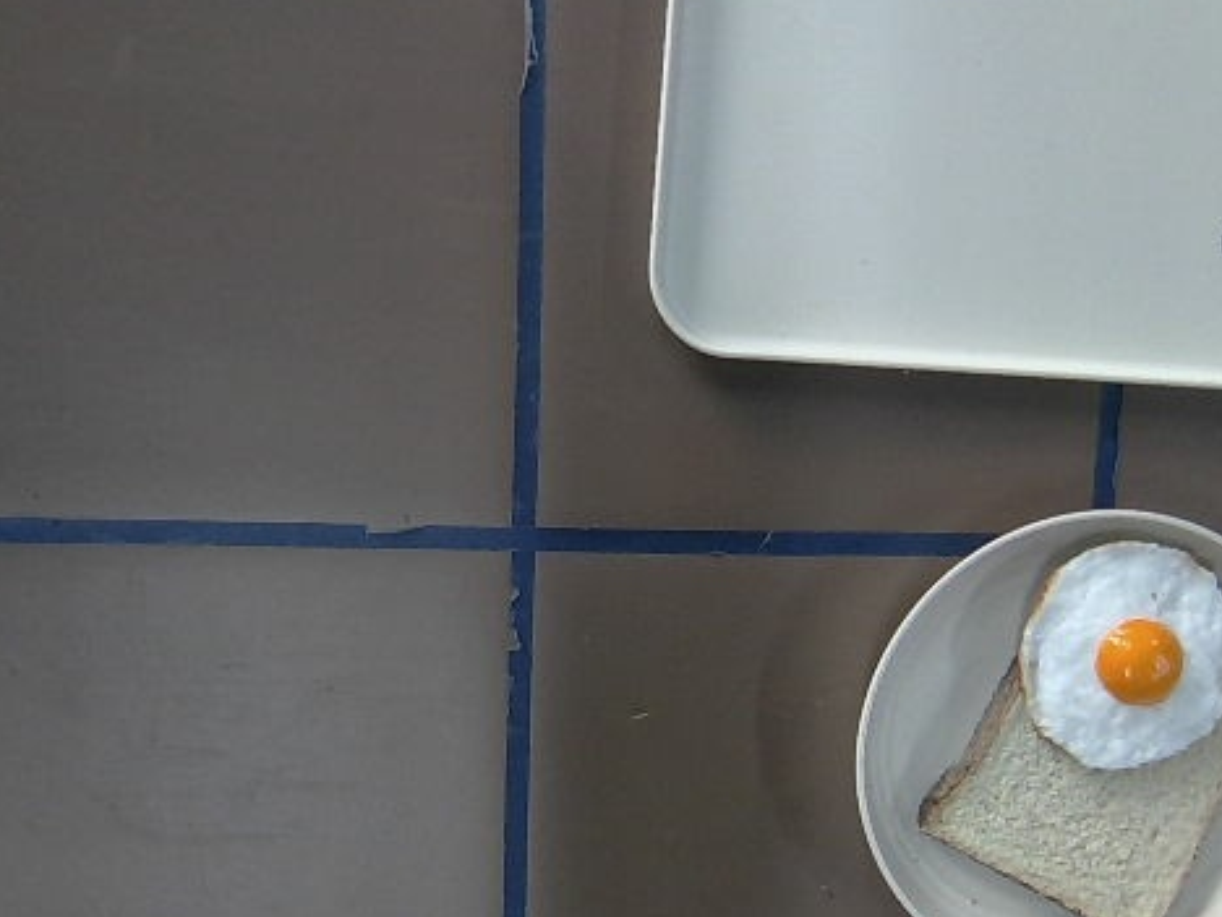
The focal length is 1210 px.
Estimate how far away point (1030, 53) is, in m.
0.475
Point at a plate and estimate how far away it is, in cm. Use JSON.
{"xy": [943, 664], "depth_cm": 50.1}
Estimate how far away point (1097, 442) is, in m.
0.498
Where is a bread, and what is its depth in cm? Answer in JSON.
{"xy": [1105, 842], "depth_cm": 49.9}
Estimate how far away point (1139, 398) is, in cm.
49.6
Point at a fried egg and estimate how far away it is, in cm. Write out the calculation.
Position in the image: (1134, 643)
Endpoints: (1079, 555), (1177, 751)
Apparent span = √((1177 − 1079)² + (751 − 555)²) = 219 px
Real span ≈ 9.1 cm
Distance = focal length × real span ÷ apparent span = 1210 × 9.1 ÷ 219 = 50.3 cm
